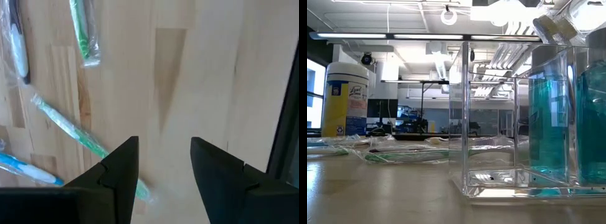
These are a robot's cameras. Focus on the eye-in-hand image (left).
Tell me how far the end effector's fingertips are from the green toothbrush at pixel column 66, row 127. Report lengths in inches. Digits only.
7

